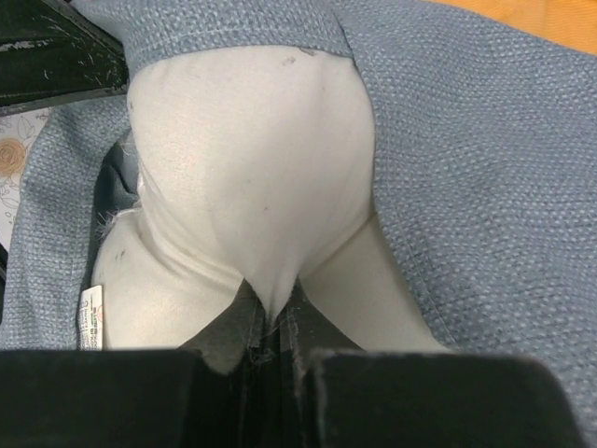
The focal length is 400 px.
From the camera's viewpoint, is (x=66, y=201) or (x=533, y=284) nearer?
(x=533, y=284)

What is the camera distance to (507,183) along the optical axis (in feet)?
0.503

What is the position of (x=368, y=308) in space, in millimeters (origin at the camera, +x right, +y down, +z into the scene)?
(25, 31, 147)

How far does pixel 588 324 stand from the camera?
0.463 ft

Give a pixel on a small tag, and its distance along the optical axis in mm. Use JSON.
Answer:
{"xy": [90, 318], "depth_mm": 170}

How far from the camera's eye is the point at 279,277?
126mm

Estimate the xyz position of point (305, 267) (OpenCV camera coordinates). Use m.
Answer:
(0.002, 0.015, 0.143)

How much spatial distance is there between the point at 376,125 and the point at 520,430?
0.419ft

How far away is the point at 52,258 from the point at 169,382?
0.184m

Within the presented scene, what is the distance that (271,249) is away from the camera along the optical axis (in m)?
0.128

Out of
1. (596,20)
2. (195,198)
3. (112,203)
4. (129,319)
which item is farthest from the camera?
(596,20)

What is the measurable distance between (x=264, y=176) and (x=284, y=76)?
0.118 ft

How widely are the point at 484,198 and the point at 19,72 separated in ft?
0.608

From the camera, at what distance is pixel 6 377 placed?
0.031 m

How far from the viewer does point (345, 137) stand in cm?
14.1

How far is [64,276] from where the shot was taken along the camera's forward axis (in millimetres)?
181

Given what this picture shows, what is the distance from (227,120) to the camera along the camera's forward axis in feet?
0.430

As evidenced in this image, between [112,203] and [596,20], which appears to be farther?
[596,20]
